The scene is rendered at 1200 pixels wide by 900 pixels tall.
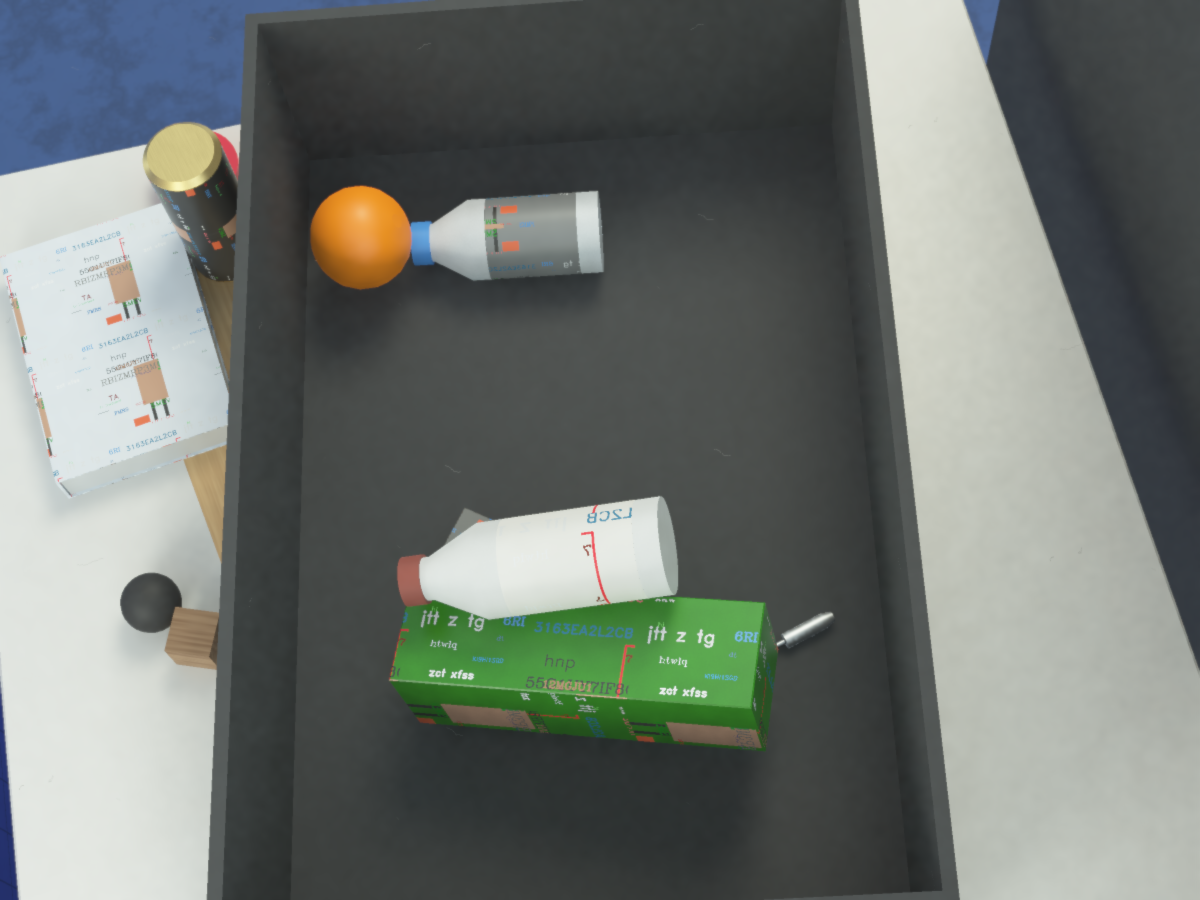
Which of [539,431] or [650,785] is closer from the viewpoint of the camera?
[650,785]

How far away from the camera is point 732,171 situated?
54.08 inches

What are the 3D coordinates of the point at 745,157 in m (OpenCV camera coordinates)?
(0.105, -0.212, 1.378)

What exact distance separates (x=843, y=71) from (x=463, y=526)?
0.394 metres

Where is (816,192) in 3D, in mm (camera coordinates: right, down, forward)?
(155, -184, 1362)

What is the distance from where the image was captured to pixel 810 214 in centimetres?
135.5

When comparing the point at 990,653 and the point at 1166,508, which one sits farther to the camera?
the point at 1166,508

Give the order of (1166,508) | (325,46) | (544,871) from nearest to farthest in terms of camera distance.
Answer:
(544,871), (325,46), (1166,508)

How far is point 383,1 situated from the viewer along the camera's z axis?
8.465ft

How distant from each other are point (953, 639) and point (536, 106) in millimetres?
472

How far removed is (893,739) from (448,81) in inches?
21.16

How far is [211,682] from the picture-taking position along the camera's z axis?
124.9 centimetres

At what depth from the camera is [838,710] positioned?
3.973 ft

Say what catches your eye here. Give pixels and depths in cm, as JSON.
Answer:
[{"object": "box", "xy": [596, 670], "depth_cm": 111.9}, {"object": "can", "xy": [196, 194], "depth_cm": 125.6}]

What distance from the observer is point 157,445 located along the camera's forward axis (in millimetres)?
1289

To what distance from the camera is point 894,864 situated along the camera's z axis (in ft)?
3.840

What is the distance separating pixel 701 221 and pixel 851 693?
0.360 meters

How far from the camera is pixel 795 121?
1379mm
